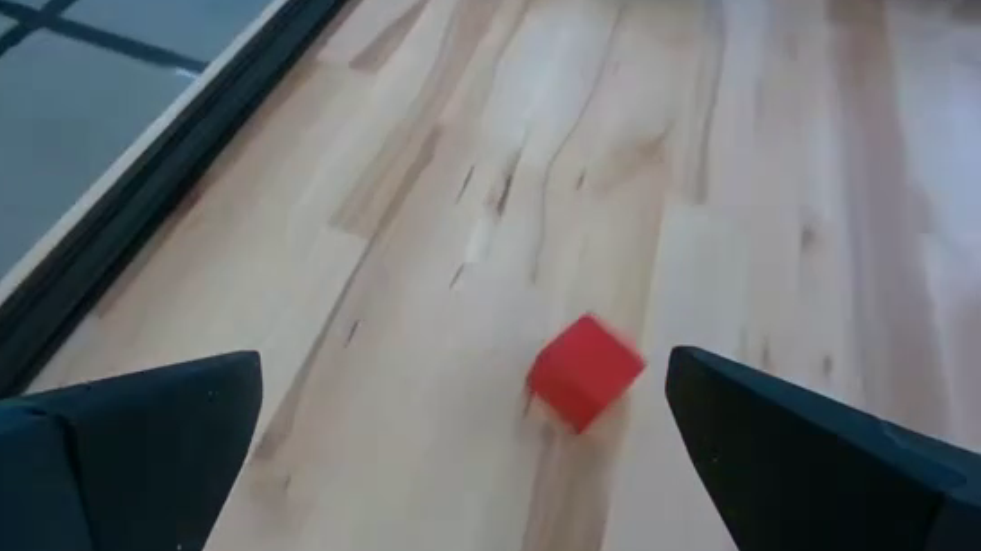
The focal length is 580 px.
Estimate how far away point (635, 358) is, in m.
0.224
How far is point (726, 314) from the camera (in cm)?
26.8
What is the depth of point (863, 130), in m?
0.349
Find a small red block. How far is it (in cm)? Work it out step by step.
Location: (588, 367)
Edge pixels: (552, 408), (613, 335)
Size in pixels = sqrt((613 - 552)**2 + (408 - 335)**2) = 95 px
True size ~ 3.8 cm
Depth = focal length * true size / size in pixels = 580 * 3.8 / 95 = 23.2 cm
